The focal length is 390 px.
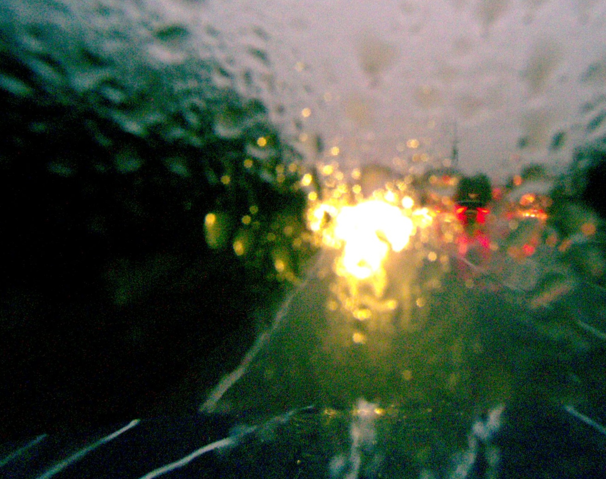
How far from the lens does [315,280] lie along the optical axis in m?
9.16

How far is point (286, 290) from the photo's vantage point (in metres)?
8.47

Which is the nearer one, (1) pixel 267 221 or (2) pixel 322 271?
(2) pixel 322 271

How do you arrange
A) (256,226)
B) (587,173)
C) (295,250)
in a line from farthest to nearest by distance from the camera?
(587,173) > (256,226) > (295,250)

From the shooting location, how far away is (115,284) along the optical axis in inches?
427

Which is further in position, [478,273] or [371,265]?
[371,265]

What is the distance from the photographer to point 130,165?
12.4 metres

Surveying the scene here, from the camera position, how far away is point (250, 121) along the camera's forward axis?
1929 inches

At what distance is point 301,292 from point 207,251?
10082 millimetres

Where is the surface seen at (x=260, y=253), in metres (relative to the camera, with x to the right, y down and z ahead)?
(-1.64, 0.52, 16.34)

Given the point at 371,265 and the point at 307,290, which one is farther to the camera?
the point at 371,265

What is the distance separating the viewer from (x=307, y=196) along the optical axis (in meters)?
52.7

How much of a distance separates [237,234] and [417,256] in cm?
1296

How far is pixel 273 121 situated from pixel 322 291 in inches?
2076

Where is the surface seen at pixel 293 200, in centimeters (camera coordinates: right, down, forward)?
(-84, -374, 3753)

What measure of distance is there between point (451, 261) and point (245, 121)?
40.9 metres

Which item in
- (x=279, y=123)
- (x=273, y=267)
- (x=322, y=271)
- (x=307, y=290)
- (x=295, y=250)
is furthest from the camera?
(x=279, y=123)

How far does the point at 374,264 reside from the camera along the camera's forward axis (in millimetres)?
10558

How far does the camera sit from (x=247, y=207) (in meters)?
24.5

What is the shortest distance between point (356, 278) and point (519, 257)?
509 cm

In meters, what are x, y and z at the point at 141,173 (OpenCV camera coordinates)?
(-5.50, -2.33, 14.56)

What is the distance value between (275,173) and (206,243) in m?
15.9

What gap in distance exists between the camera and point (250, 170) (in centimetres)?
3777
